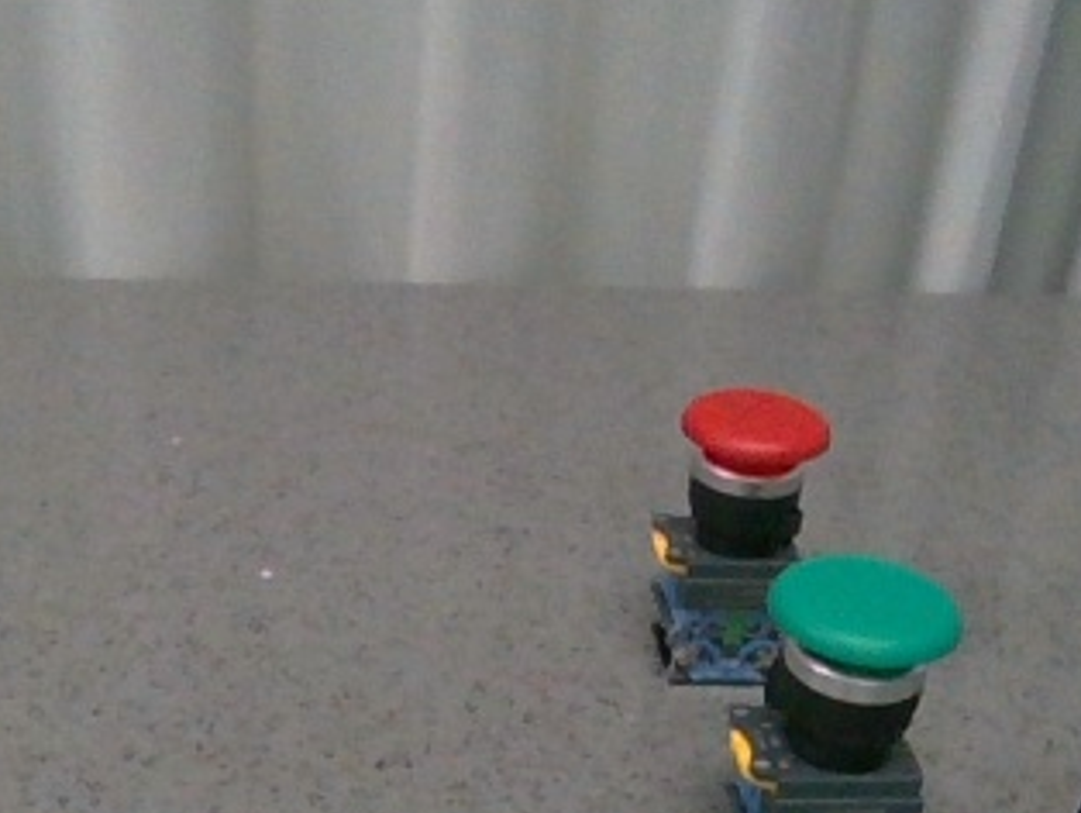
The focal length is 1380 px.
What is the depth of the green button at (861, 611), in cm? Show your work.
Physical span ~ 3.7 cm
Edge pixels: (771, 589), (958, 636)
Span in the image = sqrt((958 - 771)**2 + (636 - 589)**2) = 193 px
Distance = focal length * physical span / span in the image = 1380 * 3.7 / 193 = 26.5 cm
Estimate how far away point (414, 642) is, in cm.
39.8
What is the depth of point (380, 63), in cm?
64.4
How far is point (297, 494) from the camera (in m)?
0.478
